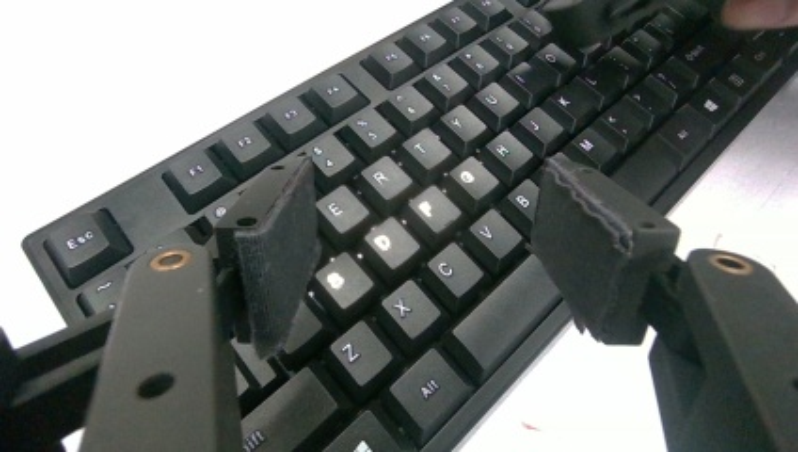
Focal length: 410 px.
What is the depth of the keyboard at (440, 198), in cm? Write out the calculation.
Real span ≈ 13.1 cm
Edge pixels: (360, 53), (531, 361)
Span in the image = √((531 − 360)² + (361 − 53)²) = 352 px
Depth = focal length × real span ÷ span in the image = 410 × 13.1 ÷ 352 = 15.3 cm
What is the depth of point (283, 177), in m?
0.09
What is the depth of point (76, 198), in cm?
14.6
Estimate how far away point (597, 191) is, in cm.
7.4
